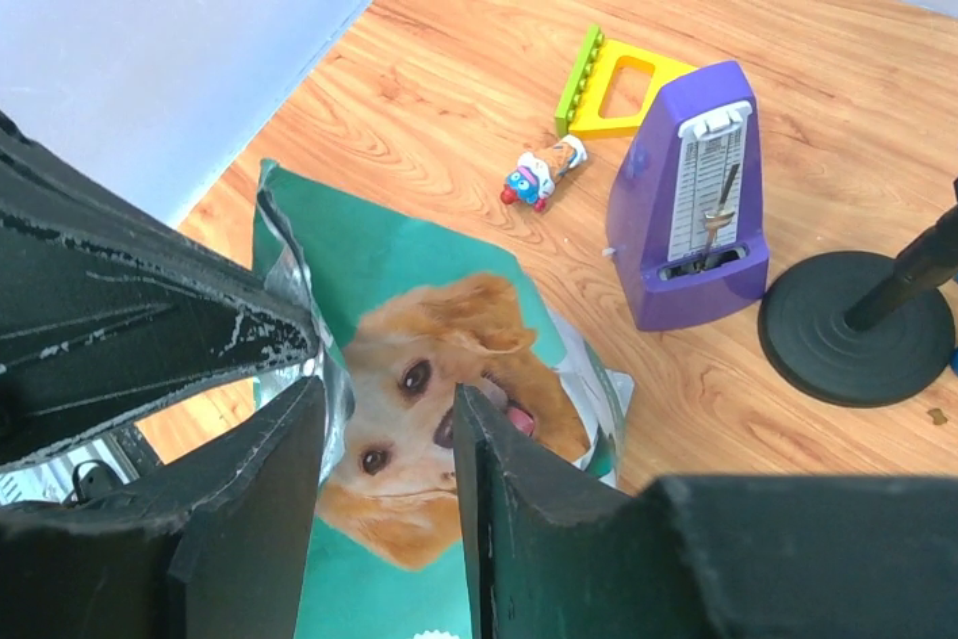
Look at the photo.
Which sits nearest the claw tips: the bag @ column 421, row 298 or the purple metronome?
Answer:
The bag.
